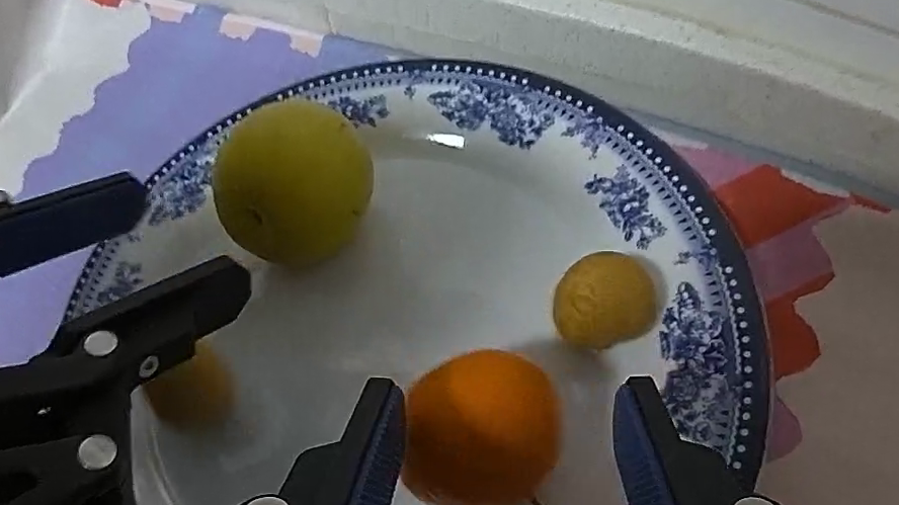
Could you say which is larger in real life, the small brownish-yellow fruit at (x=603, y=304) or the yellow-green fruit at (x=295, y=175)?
The yellow-green fruit

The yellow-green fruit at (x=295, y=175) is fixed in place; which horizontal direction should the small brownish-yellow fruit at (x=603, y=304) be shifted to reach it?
Left

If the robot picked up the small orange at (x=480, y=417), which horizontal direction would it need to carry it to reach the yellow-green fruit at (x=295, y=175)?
Left

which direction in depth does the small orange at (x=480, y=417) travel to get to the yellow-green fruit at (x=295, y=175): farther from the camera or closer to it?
Farther

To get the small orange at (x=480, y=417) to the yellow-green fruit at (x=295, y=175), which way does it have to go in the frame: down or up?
Up

